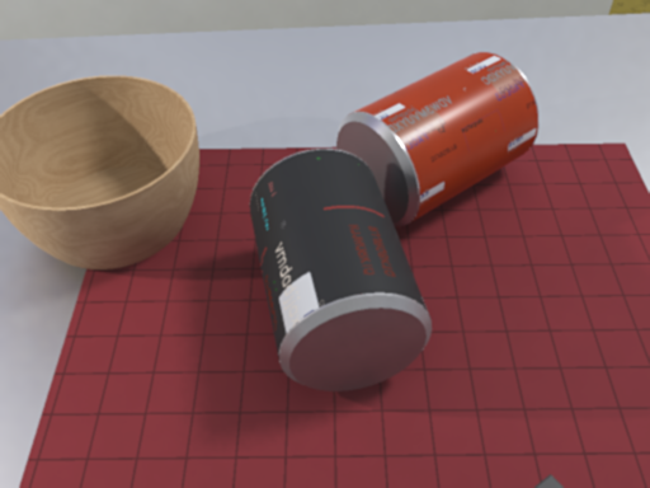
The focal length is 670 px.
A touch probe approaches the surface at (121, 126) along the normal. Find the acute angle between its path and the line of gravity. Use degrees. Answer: 76 degrees.
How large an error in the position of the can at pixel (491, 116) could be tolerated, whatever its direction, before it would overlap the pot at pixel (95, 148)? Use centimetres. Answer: 8 cm.
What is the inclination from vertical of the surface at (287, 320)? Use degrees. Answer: 32 degrees.
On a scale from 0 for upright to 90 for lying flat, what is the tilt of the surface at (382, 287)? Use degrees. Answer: 70 degrees.
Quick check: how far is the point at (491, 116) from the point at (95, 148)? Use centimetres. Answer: 26 cm.
